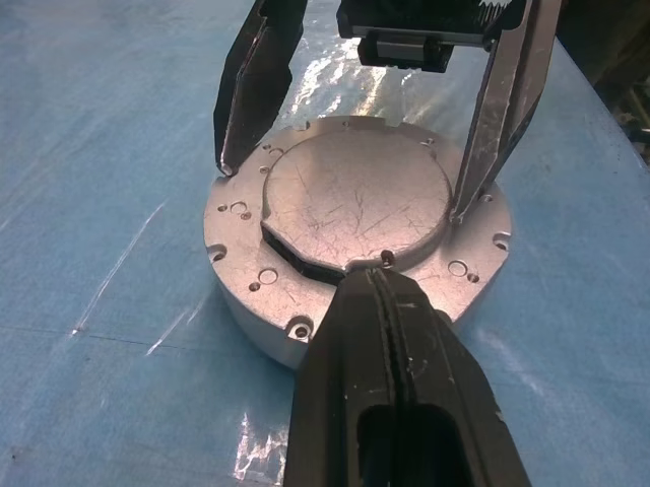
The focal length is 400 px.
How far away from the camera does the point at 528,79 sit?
11.1 cm

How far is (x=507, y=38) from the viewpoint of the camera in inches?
4.56

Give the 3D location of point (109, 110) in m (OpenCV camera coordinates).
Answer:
(-0.126, -0.081, 0.224)

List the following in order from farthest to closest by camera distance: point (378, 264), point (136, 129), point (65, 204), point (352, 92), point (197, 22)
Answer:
point (197, 22), point (352, 92), point (136, 129), point (65, 204), point (378, 264)

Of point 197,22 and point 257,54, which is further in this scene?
point 197,22

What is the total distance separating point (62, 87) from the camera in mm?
239

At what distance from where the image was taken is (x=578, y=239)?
6.71 inches

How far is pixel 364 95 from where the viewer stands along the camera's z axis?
244 millimetres

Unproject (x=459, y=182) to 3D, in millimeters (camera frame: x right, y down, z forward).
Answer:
(38, -20, 116)

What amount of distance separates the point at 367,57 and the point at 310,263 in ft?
0.314

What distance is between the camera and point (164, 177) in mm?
189

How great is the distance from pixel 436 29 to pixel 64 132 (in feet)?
0.638

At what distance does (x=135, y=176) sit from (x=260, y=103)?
88 millimetres

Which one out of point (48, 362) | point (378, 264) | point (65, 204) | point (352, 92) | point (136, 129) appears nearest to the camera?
point (378, 264)

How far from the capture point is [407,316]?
7.2 cm

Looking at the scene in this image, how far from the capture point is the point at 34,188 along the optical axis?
18.1cm

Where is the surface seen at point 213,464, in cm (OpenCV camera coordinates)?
(-3.2, 6.0, 11.1)

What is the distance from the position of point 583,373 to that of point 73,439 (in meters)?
0.160

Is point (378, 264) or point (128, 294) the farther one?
point (128, 294)

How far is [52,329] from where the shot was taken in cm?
13.5

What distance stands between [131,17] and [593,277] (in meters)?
0.362

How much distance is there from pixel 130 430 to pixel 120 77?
0.736 ft

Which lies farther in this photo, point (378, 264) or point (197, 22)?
point (197, 22)
